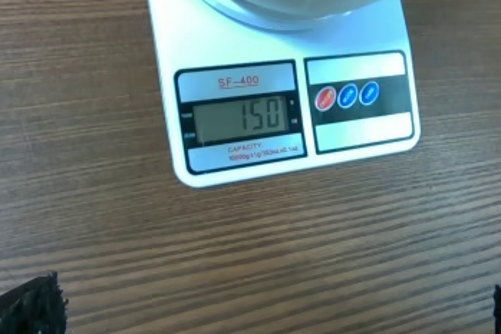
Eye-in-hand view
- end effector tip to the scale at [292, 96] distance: 7 inches
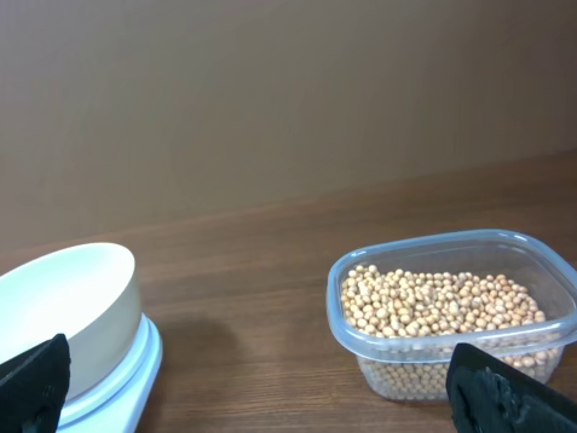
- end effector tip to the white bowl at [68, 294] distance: 14 inches
